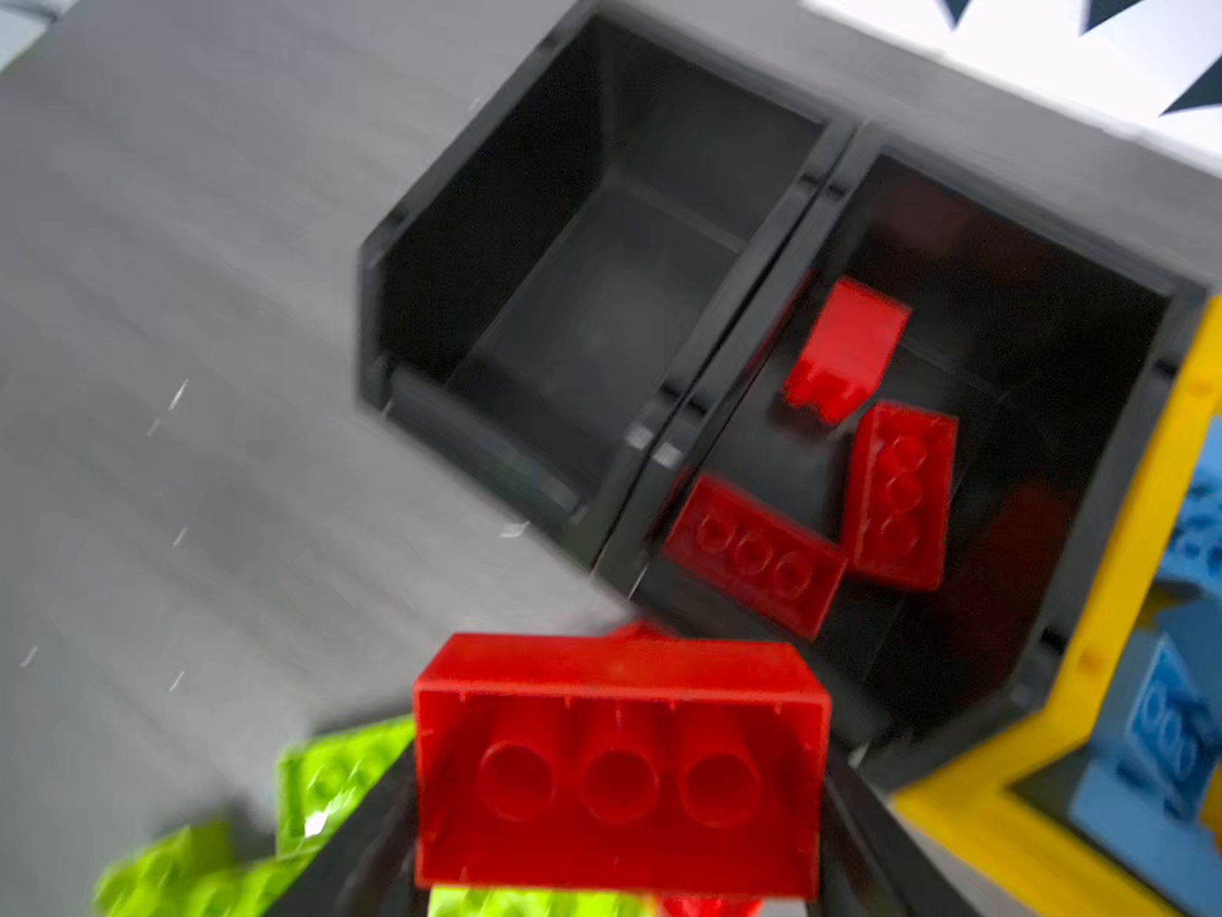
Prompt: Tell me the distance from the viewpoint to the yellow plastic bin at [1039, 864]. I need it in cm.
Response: 15.6

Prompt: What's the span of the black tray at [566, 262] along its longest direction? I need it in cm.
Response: 17.8

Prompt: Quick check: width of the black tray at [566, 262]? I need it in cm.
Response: 12.0

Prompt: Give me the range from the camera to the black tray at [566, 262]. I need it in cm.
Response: 26.2

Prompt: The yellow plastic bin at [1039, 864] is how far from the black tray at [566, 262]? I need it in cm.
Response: 28.2

